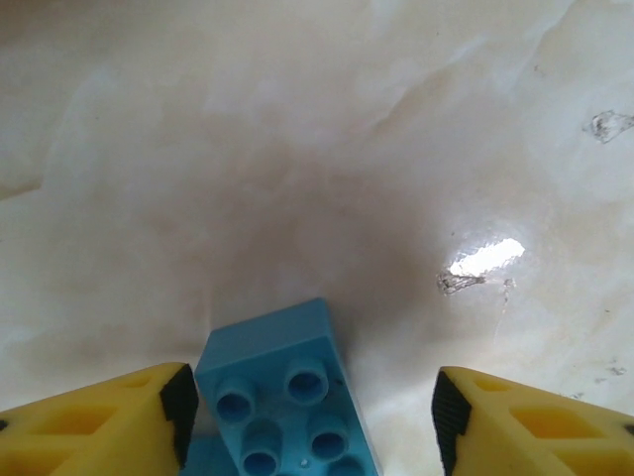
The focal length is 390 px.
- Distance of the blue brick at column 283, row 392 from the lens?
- Close to 8.5 cm.
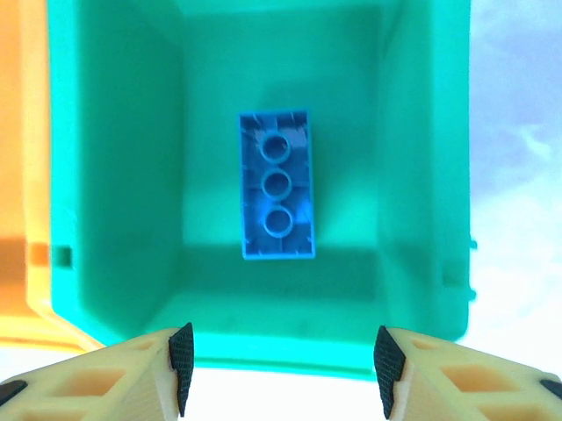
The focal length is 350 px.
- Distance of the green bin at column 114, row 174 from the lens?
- Close to 11.9 cm.
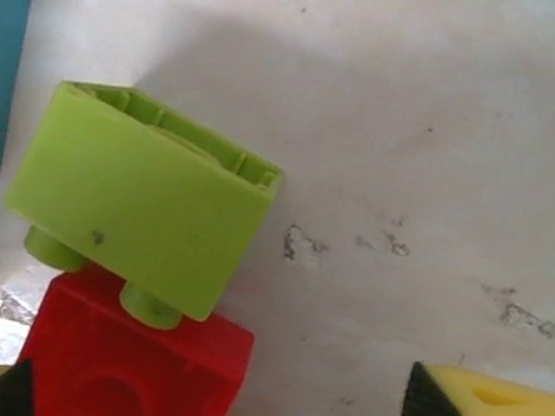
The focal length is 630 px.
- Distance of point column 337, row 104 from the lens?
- Close to 10.7 cm.
